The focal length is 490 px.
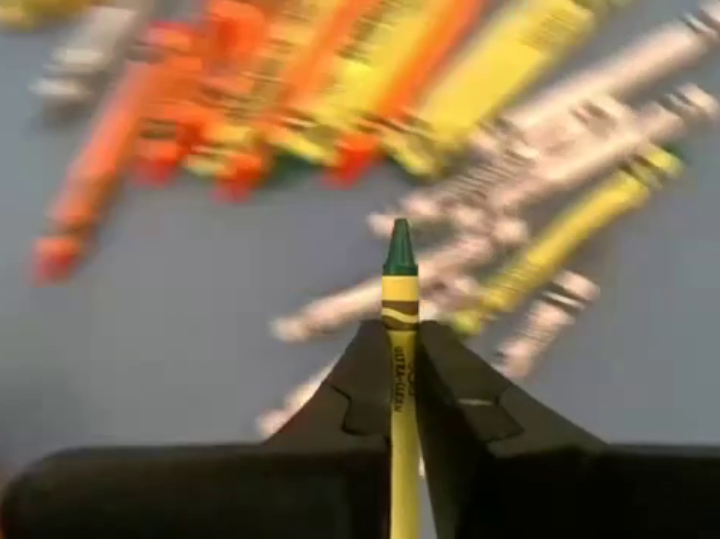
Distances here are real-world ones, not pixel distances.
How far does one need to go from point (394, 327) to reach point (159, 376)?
0.103m

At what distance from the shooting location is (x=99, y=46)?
152 millimetres

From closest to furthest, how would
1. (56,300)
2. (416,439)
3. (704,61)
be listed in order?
(416,439), (704,61), (56,300)

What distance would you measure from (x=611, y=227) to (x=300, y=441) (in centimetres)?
12.8

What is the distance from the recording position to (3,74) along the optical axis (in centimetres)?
16.2

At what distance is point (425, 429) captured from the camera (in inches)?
3.58

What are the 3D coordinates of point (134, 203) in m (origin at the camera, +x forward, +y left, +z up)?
(0.162, 0.074, 0.022)

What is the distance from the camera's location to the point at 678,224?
0.487 feet

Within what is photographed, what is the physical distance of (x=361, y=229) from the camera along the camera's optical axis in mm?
156

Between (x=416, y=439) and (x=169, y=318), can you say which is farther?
(x=169, y=318)

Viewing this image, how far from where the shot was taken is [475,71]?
0.146 metres

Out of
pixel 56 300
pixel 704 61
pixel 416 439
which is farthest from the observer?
pixel 56 300

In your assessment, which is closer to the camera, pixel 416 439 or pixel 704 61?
pixel 416 439

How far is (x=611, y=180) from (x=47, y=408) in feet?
0.655

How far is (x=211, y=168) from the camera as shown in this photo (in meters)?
0.158

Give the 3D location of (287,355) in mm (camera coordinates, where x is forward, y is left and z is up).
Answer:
(162, 24, -28)

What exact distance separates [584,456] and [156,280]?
15.1cm

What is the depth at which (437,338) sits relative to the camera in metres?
0.095

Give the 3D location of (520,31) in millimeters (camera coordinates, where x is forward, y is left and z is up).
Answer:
(144, -47, 70)

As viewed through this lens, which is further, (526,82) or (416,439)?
(526,82)

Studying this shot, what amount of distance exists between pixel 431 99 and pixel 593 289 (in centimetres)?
7.6

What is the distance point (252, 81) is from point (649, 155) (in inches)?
4.78

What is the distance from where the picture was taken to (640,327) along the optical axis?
0.498ft
